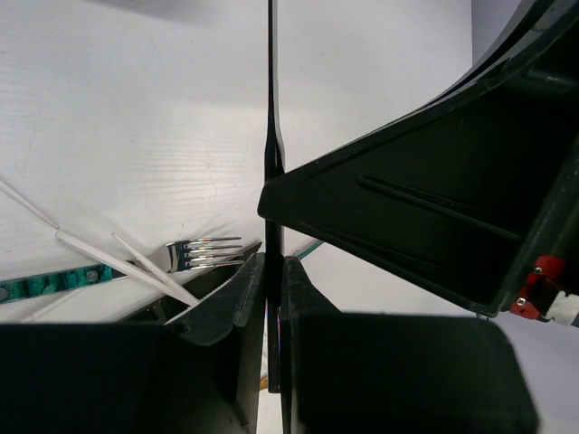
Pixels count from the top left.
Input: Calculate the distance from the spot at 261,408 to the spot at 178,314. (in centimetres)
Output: Approx. 13.7 centimetres
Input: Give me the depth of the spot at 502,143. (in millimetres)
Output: Approx. 96 millimetres
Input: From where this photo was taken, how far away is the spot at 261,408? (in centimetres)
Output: Approx. 33.4 centimetres
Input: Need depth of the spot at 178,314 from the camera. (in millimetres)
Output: Approx. 272 millimetres
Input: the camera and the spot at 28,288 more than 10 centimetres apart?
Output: Yes
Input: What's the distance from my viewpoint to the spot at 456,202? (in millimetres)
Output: Approx. 103 millimetres
